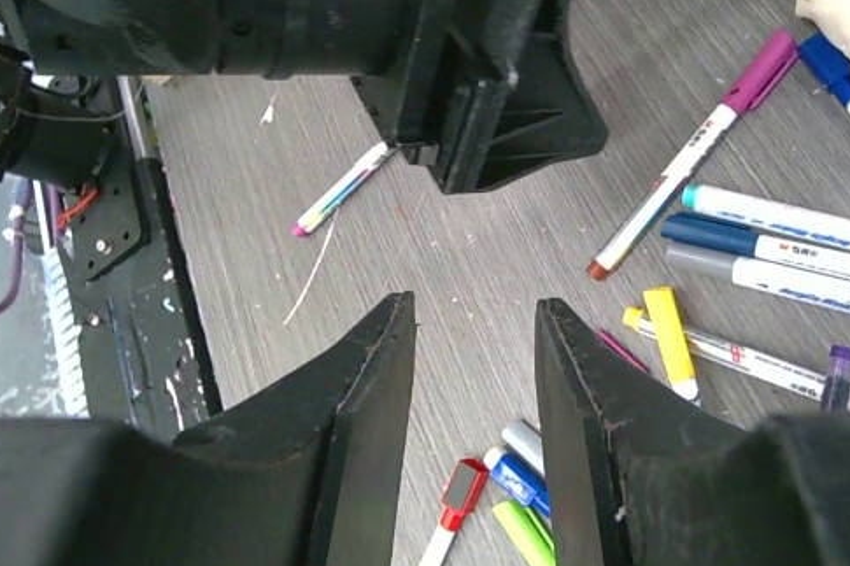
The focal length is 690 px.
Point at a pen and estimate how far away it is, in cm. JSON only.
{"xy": [775, 58], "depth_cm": 30.7}
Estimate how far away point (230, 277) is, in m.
0.447
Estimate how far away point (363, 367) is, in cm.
10.0
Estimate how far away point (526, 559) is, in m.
0.313
